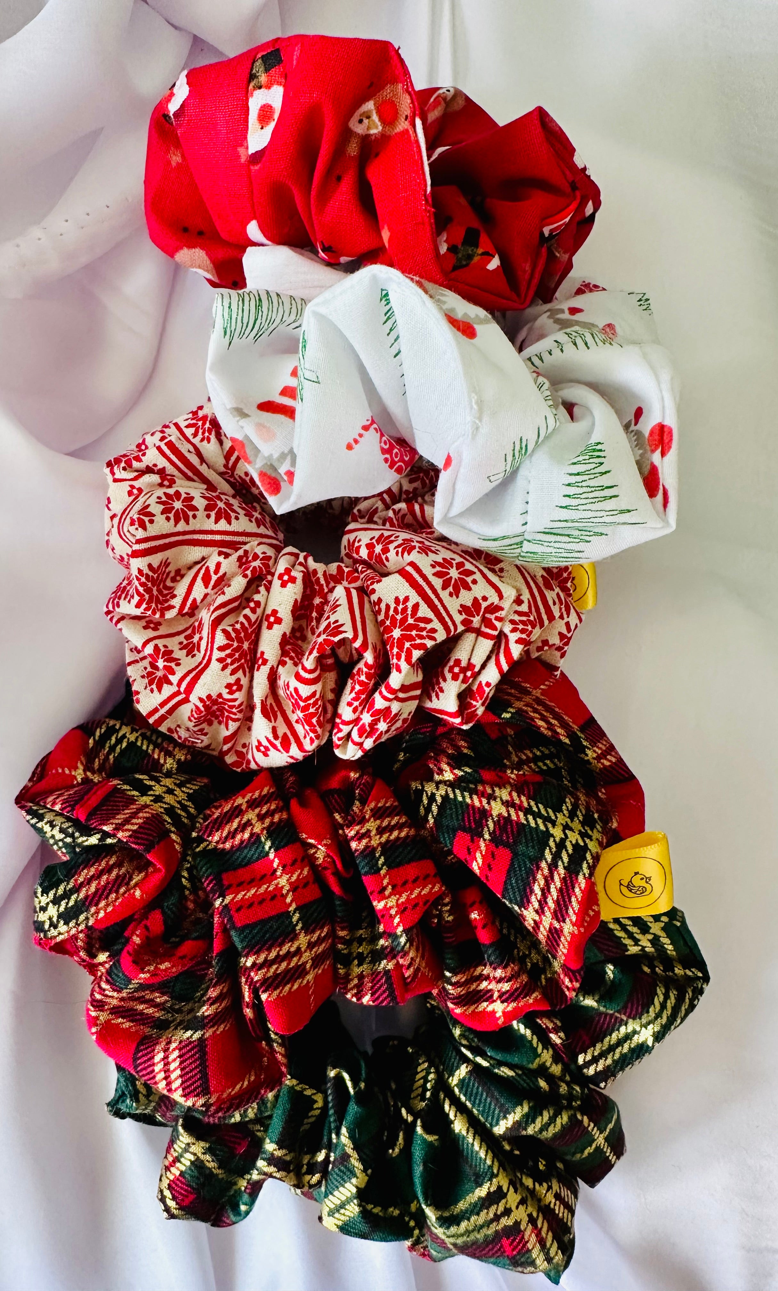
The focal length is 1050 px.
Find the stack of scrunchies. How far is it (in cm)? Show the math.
Location: (369, 678)
Edges: (369, 1238), (378, 45)
Span in the image = sqrt((378 - 369)^2 + (1238 - 45)^2) = 1193 px
Physical span: about 26.6 cm
Depth = focal length * physical span / span in the image = 1050 * 26.6 / 1193 = 23.4 cm
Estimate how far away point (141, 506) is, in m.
0.230
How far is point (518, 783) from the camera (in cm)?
23.0
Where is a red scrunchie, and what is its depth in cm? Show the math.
Location: (363, 172)
Edges: (150, 133), (591, 215)
Span in the image = sqrt((591 - 150)^2 + (215 - 133)^2) = 449 px
Physical span: about 9.6 cm
Depth = focal length * physical span / span in the image = 1050 * 9.6 / 449 = 22.4 cm
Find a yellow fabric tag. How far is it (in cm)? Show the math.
Location: (635, 877)
Edges: (611, 918), (661, 834)
Span in the image = sqrt((661 - 611)^2 + (918 - 834)^2) = 98 px
Physical span: about 2.3 cm
Depth = focal length * physical span / span in the image = 1050 * 2.3 / 98 = 24.6 cm
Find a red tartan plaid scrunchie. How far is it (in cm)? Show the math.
Location: (369, 926)
Edges: (18, 802), (643, 1055)
Span in the image = sqrt((643 - 18)^2 + (1055 - 802)^2) = 674 px
Physical span: about 15.5 cm
Depth = focal length * physical span / span in the image = 1050 * 15.5 / 674 = 24.1 cm
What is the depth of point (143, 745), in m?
0.248
